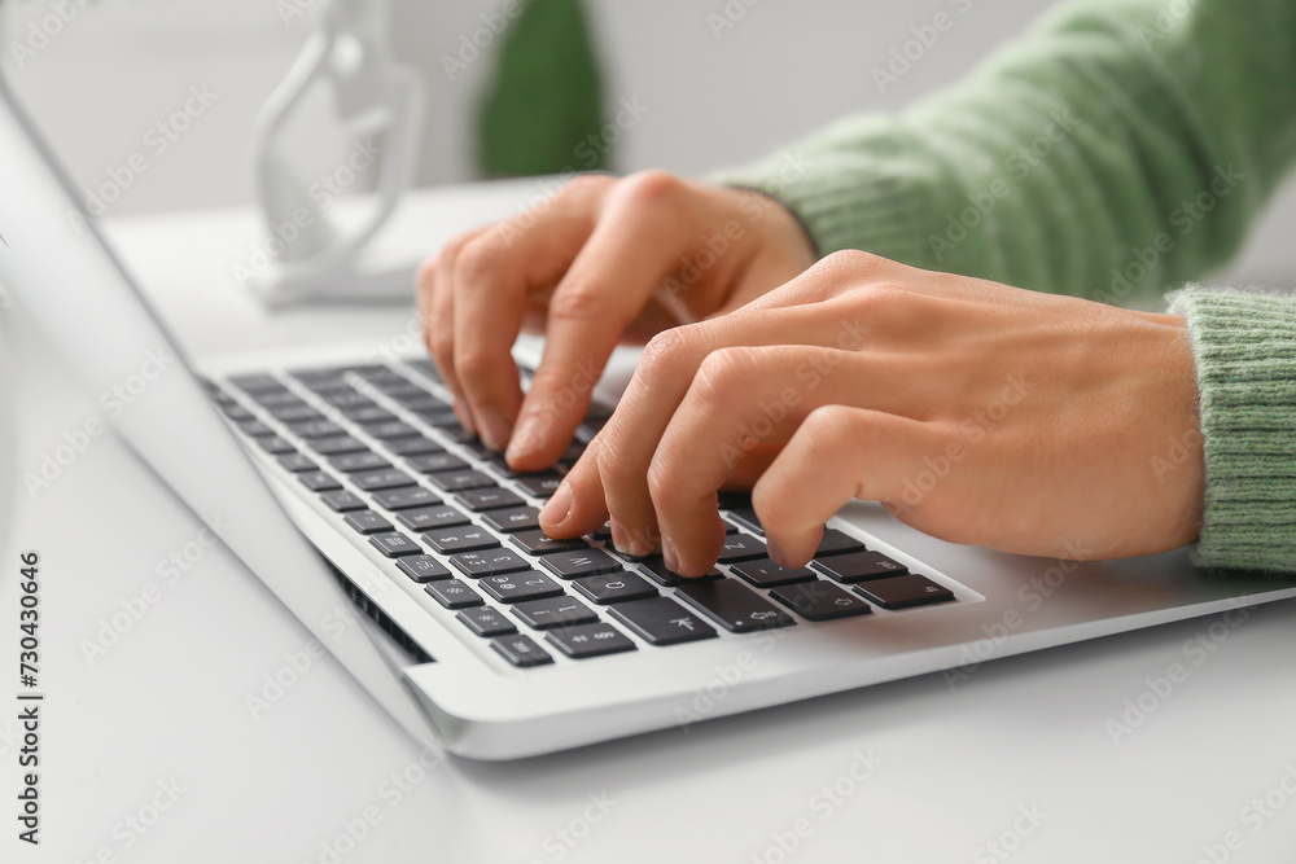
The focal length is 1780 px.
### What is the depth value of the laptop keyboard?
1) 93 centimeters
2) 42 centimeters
2

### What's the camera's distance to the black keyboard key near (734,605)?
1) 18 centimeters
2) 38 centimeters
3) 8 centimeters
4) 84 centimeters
2

